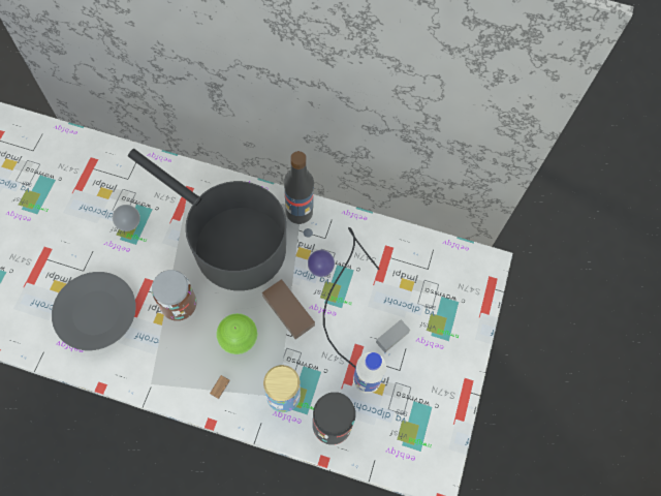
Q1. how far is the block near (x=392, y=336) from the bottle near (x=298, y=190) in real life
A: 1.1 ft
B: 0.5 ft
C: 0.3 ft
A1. A

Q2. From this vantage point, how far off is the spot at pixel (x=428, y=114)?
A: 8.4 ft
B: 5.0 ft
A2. B

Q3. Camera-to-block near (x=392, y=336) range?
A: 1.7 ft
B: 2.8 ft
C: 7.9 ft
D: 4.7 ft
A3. D

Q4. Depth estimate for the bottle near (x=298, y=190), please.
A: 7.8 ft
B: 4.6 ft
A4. B

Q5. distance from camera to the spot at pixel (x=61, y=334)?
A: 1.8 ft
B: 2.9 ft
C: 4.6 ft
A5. C

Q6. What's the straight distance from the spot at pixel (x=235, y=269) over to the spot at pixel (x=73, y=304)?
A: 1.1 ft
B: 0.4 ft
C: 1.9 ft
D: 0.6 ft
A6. A

